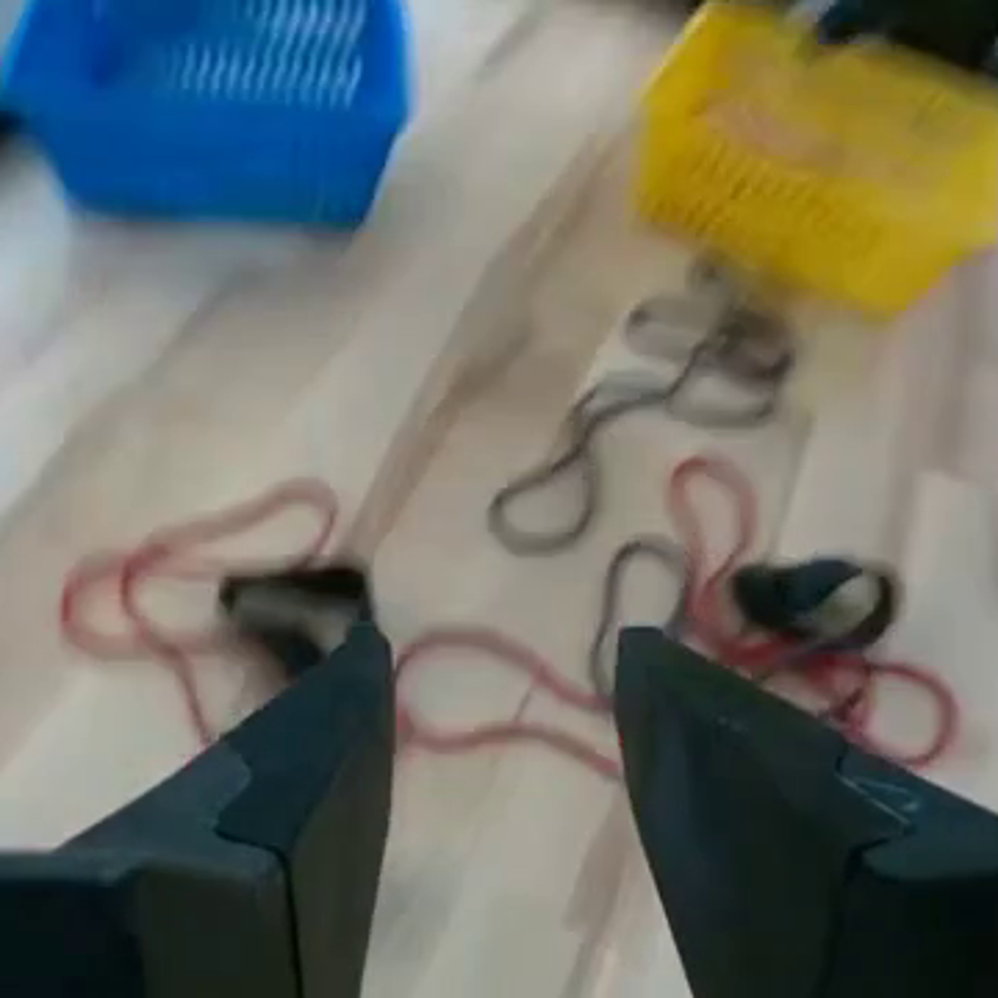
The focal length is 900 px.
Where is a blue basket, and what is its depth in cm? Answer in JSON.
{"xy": [212, 109], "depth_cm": 32.3}
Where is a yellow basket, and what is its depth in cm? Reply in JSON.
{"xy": [780, 176], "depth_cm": 36.3}
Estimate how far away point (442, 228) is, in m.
0.392
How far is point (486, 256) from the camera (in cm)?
38.5
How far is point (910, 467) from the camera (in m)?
0.344
